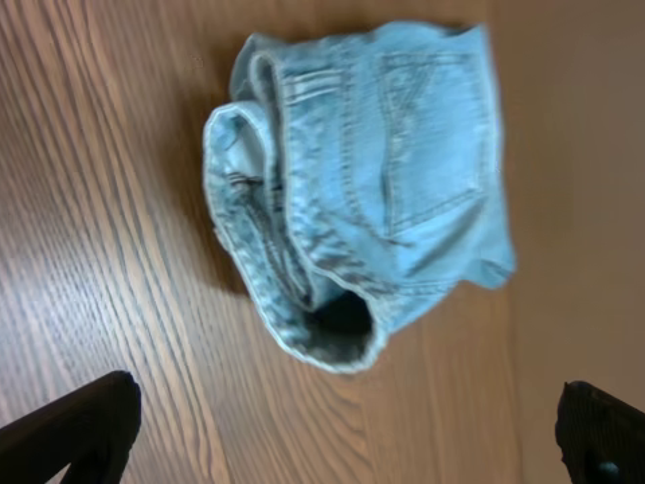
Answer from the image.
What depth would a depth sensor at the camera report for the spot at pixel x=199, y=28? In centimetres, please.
26.6 cm

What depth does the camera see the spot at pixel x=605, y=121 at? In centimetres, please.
37.0 cm

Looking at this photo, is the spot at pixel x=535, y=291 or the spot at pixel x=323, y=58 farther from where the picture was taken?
the spot at pixel x=535, y=291

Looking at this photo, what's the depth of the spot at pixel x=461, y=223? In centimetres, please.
35.8 cm

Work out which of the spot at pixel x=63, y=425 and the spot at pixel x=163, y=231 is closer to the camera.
the spot at pixel x=63, y=425

